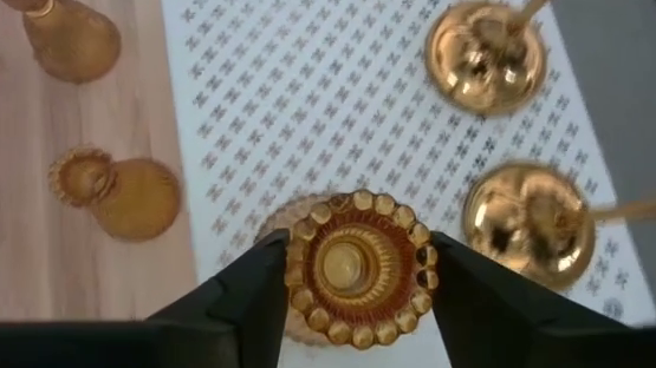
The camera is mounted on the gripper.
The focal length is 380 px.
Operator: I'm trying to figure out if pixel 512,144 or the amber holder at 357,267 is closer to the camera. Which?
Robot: The amber holder at 357,267.
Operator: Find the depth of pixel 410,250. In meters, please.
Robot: Roughly 0.096 m.
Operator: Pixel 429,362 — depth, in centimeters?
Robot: Roughly 17.7 cm.
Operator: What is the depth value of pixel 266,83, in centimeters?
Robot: Roughly 19.5 cm.
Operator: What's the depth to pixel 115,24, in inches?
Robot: Roughly 13.2 in.
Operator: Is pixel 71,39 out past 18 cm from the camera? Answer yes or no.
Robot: Yes.
